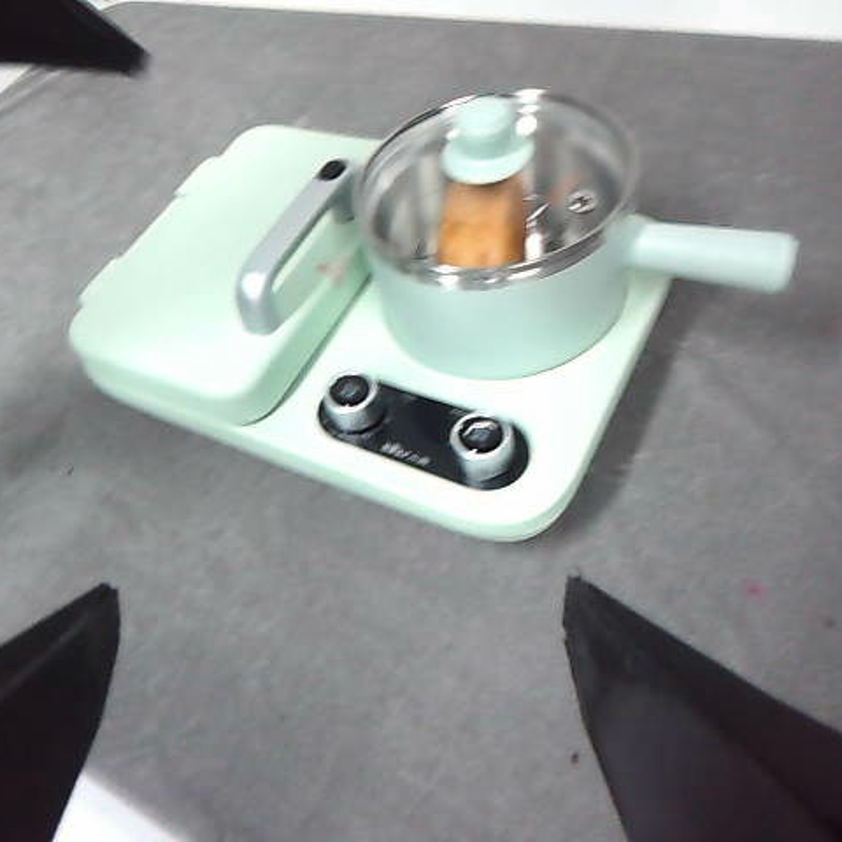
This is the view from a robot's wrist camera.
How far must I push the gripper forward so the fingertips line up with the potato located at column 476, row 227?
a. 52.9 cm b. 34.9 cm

b

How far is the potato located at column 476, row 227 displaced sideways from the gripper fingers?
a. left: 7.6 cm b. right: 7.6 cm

b

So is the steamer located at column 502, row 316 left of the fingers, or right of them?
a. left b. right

b

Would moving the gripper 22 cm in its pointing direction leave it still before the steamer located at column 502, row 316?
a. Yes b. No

a

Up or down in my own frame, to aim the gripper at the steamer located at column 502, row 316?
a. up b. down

b

